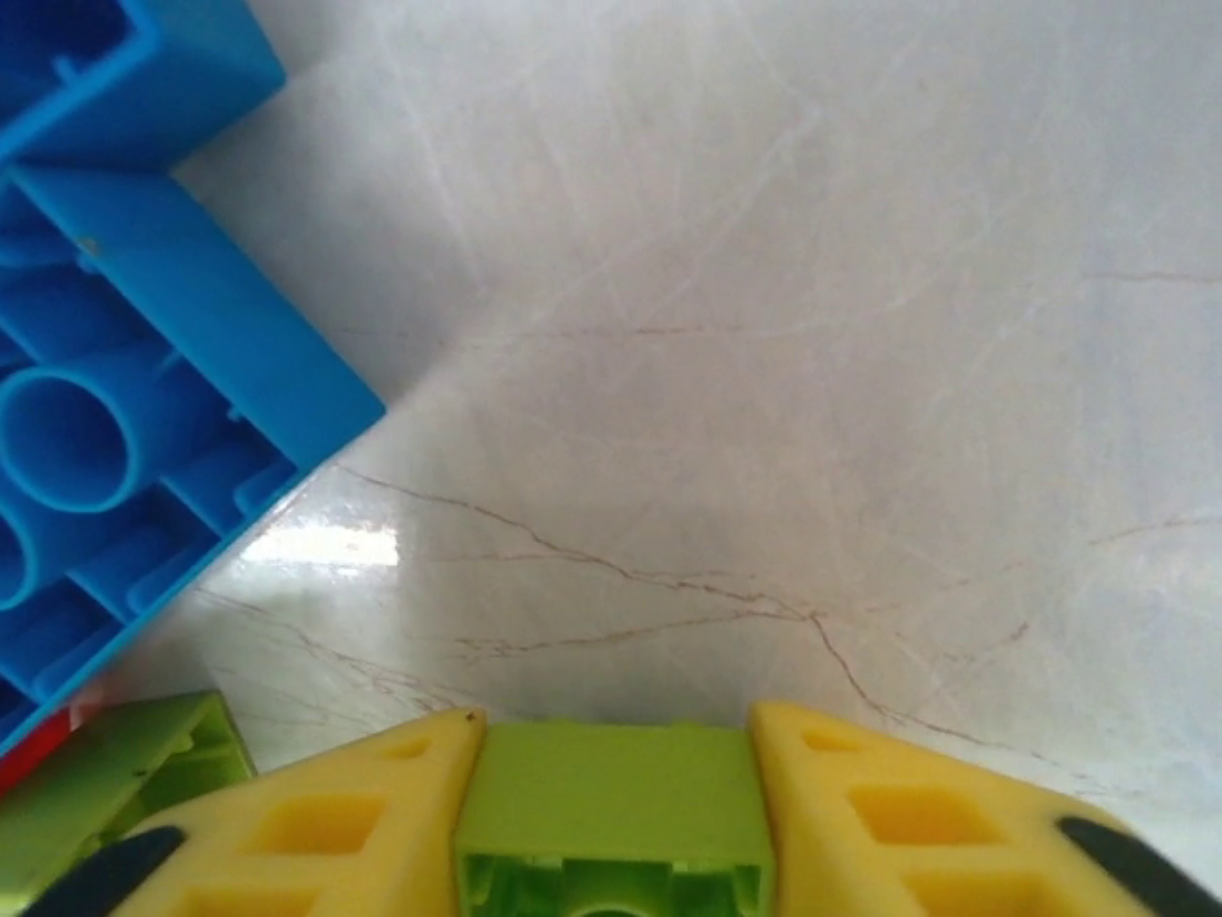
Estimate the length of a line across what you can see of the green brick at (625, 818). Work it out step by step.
Actual size ≈ 3.1 cm
Edge pixels: (461, 818), (764, 818)
Size in pixels = 764 - 461 = 303 px
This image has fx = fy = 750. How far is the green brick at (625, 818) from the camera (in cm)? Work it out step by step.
Distance from the camera = focal length × actual size / size in pixels = 750 × 3.1 / 303 = 7.7 cm
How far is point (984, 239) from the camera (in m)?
0.073
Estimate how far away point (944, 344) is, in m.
0.077
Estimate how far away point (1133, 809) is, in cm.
9.3
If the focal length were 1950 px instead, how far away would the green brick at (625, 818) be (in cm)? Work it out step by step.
Distance from the camera = focal length × actual size / size in pixels = 1950 × 3.1 / 303 = 20.0 cm
